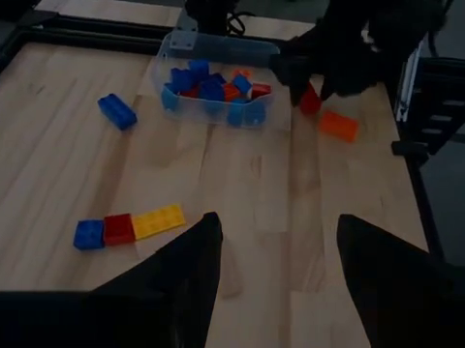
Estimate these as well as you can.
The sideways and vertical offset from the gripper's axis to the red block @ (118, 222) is 18.4 cm left and 13.5 cm down.
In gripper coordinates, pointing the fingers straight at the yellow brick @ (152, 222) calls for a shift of 14.3 cm left and 13.8 cm down.
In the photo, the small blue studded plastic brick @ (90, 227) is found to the left of the gripper.
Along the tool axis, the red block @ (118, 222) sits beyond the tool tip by 25.5 cm.
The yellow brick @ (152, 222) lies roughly 32.9 cm from the fingertips.
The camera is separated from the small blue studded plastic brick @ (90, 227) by 39.0 cm.
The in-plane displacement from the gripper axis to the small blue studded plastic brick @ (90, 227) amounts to 21.7 cm left and 13.8 cm down.
